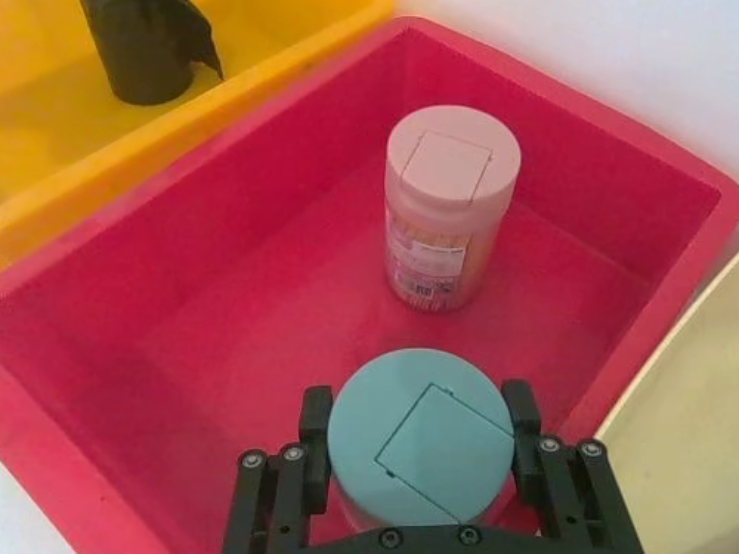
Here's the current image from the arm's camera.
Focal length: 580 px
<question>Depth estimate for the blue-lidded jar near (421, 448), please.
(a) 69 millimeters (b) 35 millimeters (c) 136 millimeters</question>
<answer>c</answer>
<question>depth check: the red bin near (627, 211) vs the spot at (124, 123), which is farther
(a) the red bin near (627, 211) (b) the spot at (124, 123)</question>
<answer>b</answer>
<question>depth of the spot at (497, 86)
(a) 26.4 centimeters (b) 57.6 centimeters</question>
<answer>a</answer>
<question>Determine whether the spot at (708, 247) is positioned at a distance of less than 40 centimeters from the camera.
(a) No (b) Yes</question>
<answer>b</answer>
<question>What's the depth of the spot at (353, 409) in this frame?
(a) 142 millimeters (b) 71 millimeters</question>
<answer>a</answer>
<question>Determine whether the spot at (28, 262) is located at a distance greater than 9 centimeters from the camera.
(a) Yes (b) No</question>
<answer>a</answer>
